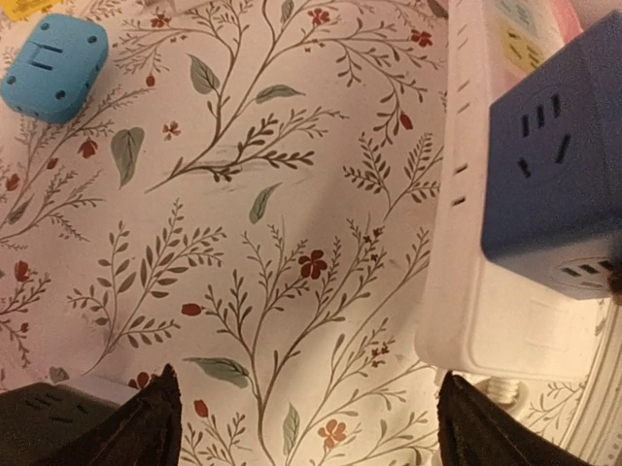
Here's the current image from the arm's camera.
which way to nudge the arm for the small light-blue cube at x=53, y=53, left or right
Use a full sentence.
For alignment with the small light-blue cube at x=53, y=53, the direction of travel is left.
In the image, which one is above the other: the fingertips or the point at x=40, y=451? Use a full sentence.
In the image, the fingertips are above the point at x=40, y=451.
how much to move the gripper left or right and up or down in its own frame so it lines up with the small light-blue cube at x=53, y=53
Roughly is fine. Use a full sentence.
The alignment correction needed for the small light-blue cube at x=53, y=53 in the end effector's frame is 15 cm left and 12 cm up.
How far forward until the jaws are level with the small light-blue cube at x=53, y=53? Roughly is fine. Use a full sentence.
Along the gripper's pointing direction, the small light-blue cube at x=53, y=53 lies ahead of the fingertips by 10 cm.
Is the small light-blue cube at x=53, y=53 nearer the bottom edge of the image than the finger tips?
No.
